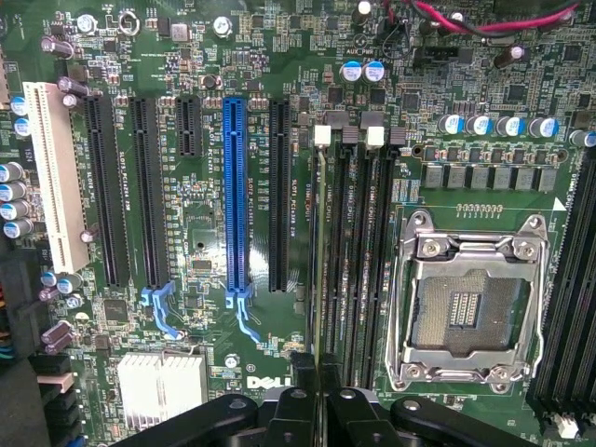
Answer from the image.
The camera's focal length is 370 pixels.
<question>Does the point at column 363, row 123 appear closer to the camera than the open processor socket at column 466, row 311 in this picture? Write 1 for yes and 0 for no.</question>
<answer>1</answer>
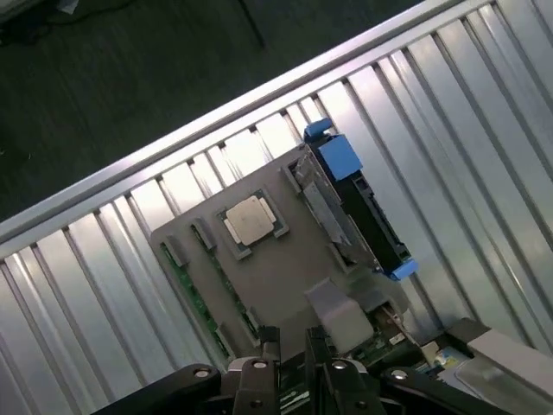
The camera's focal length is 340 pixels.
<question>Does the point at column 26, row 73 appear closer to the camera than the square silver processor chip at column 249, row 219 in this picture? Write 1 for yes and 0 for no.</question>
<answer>0</answer>
